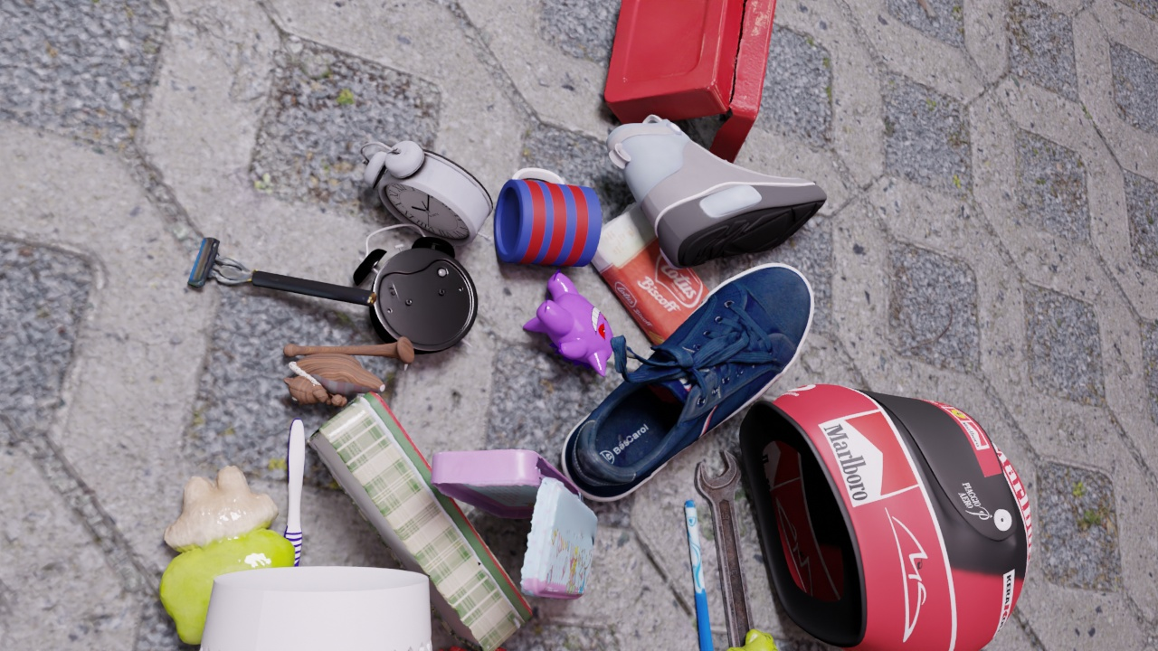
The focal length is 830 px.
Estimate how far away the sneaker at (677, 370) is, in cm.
72.2
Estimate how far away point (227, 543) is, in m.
0.578
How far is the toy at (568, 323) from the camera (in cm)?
75.5
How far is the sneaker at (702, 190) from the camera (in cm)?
84.3
